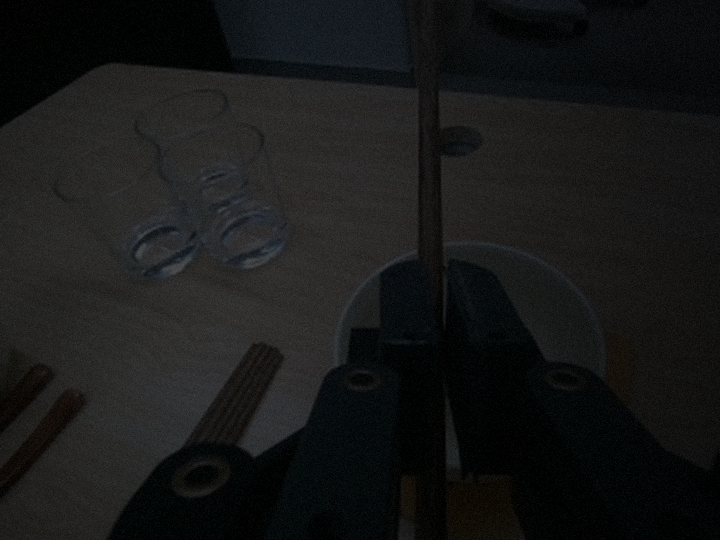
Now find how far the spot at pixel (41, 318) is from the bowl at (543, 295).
About 0.358 m
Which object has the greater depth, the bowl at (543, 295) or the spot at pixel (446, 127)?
The spot at pixel (446, 127)
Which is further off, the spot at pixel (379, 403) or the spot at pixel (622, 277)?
The spot at pixel (622, 277)
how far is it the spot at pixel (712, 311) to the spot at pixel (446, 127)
About 0.273 m
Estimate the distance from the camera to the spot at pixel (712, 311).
About 0.279 m
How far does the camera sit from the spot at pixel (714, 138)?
About 0.383 m
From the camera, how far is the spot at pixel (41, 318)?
About 0.379 m
